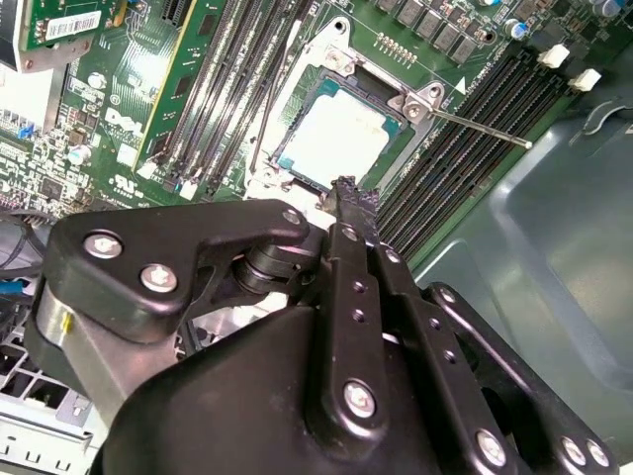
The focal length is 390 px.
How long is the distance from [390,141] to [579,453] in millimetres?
158

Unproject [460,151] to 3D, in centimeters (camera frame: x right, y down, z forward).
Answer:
(7.8, -4.5, 21.1)

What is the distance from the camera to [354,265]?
0.337ft

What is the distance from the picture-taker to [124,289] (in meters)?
0.065

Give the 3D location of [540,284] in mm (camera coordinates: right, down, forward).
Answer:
(98, 21, 169)

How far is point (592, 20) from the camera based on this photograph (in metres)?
0.175

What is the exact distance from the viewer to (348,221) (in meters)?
0.138

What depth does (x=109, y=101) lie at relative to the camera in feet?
0.665

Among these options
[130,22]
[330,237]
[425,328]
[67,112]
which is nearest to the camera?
[425,328]

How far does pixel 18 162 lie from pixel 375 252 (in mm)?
220

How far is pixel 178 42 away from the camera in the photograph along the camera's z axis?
0.155m

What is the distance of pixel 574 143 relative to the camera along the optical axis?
189 mm

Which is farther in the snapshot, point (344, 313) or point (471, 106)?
point (471, 106)

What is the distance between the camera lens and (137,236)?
7.7 centimetres

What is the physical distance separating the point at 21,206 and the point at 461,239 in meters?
0.271

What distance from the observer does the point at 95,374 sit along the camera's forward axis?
6.5 cm

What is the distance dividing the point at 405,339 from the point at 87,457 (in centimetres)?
26.1

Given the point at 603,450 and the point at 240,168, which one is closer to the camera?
the point at 603,450

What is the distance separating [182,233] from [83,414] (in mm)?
220

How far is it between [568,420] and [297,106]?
16.8cm

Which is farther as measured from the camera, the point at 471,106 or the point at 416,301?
the point at 471,106

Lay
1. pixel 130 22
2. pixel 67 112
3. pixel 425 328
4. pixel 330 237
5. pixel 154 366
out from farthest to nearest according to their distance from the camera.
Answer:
pixel 67 112 > pixel 130 22 > pixel 330 237 > pixel 425 328 > pixel 154 366

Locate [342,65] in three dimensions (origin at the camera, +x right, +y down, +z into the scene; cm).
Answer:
(1.3, -8.0, 18.4)
